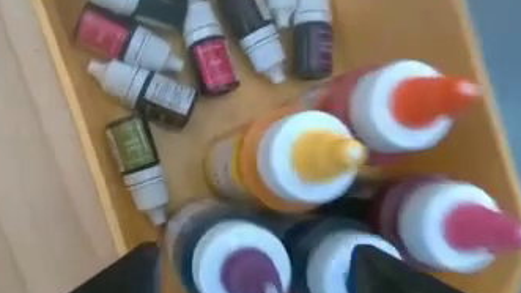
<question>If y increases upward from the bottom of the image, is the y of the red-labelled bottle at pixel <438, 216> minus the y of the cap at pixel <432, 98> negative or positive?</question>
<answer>negative</answer>
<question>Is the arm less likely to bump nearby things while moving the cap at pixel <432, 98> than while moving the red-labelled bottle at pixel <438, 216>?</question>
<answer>yes</answer>
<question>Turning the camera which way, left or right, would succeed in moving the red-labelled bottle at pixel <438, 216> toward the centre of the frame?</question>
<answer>right</answer>
